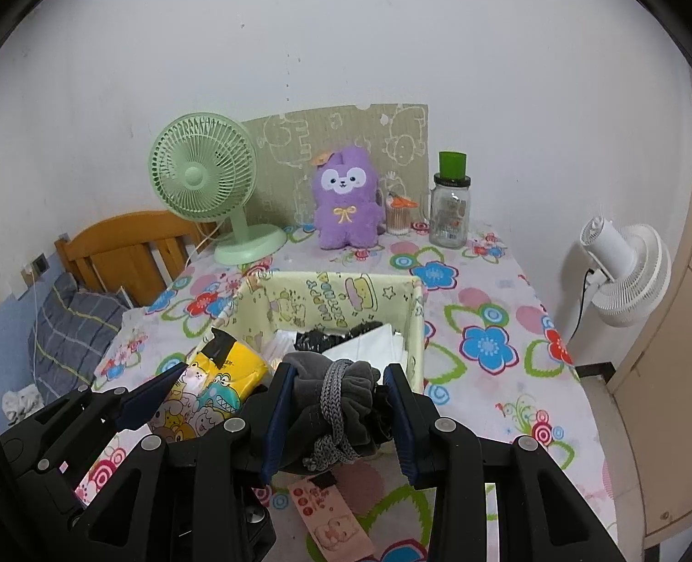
The wooden bed @ (126, 247) is at a depth of 742 millimetres.
Taking depth into account, the wooden bed @ (126, 247) and the pink packet @ (337, 522) are 991 millimetres apart.
The estimated depth of the surface at (511, 270) from the camera is 451 millimetres.
The grey drawstring pouch @ (333, 394) and the floral tablecloth @ (501, 343) sit about 307 millimetres from each other.
Between the grey drawstring pouch @ (333, 394) and the pink packet @ (337, 522), the one closer to the camera is the grey drawstring pouch.
The tissue pack @ (213, 390) appears at a camera distance of 115 millimetres.
distance from the surface at (472, 437) to the tissue pack @ (213, 390) is roughly 111 millimetres
The floral tablecloth @ (501, 343) has a depth from the camera of 317 millimetres.
